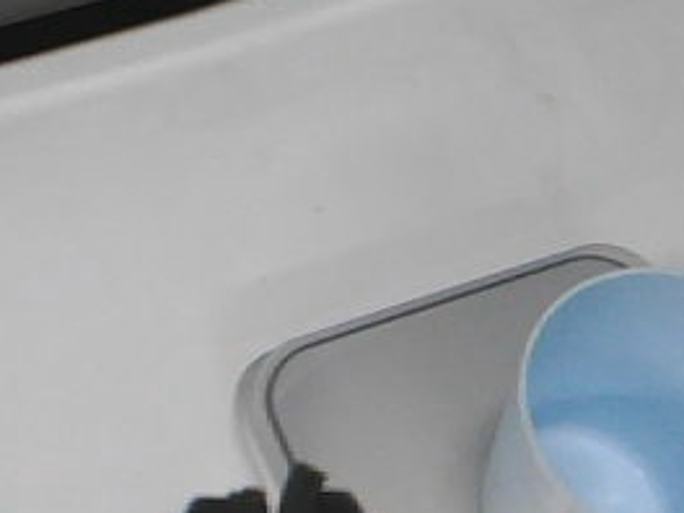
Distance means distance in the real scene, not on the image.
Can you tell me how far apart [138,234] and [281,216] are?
5.1 cm

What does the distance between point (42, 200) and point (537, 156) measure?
0.183m

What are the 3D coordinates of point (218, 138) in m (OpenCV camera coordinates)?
(-0.045, -0.043, 0.466)

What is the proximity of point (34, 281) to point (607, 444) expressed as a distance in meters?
0.195

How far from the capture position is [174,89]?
0.475 metres

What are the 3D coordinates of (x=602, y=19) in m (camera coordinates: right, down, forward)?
(0.104, -0.095, 0.519)

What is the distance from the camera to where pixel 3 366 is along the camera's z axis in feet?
1.348

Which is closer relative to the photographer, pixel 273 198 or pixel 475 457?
pixel 475 457

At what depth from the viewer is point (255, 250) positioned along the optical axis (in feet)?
1.459

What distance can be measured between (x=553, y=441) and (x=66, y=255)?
0.176 meters

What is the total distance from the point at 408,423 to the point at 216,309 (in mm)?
88

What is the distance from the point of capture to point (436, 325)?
1.301 feet

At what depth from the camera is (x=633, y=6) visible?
0.525 metres

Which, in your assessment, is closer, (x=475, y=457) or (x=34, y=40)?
(x=475, y=457)

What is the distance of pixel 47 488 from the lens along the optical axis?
0.393 metres

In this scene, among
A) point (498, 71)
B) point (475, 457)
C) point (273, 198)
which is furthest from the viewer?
point (498, 71)

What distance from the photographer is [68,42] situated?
48.3 cm

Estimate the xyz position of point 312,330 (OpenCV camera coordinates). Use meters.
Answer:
(-0.010, 0.025, 0.432)

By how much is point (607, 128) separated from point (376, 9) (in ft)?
0.331

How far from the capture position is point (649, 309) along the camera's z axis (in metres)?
0.320

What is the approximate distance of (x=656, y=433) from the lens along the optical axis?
35.5 cm

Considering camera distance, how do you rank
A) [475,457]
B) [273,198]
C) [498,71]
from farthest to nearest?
[498,71], [273,198], [475,457]

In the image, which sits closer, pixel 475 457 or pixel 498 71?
pixel 475 457
